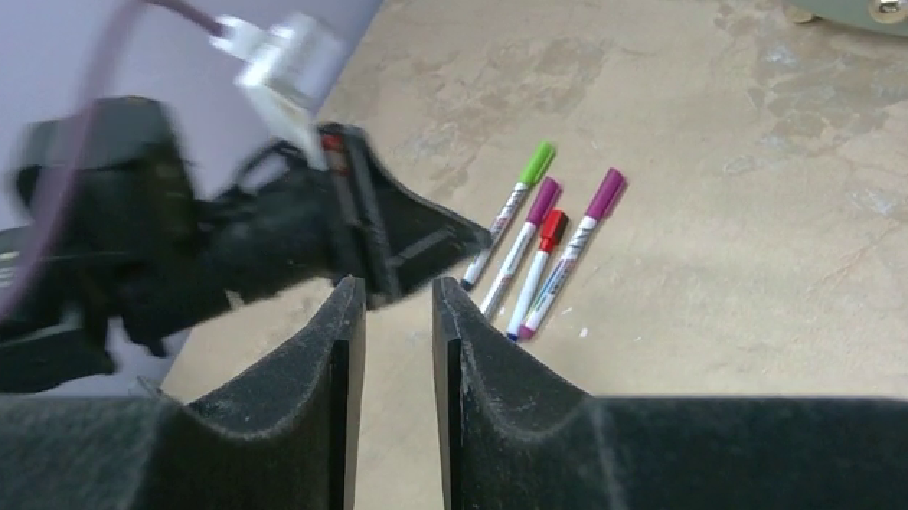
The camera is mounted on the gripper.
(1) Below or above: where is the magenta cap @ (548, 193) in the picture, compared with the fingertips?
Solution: Above.
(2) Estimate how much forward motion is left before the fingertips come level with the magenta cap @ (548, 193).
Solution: 24.3 cm.
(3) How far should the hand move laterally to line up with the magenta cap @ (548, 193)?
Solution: 11.4 cm to the right.
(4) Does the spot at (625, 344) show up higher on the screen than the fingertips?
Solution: No.
